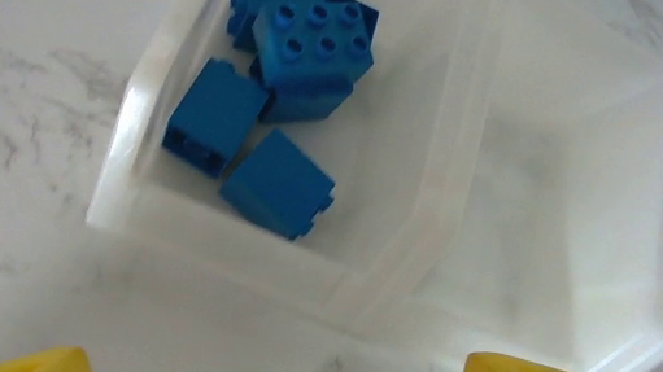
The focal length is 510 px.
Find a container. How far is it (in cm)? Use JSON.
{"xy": [505, 154], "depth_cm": 31.3}
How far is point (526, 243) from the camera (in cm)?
29.9
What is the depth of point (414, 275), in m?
0.209
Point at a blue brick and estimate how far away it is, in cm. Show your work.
Location: (214, 117)
Edges: (187, 160), (243, 76)
Size in pixels = √((243 − 187)² + (160 − 76)²) = 101 px
Real size ≈ 4.7 cm
Distance from the camera = focal length × real size / size in pixels = 510 × 4.7 / 101 = 23.7 cm
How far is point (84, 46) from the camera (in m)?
0.248
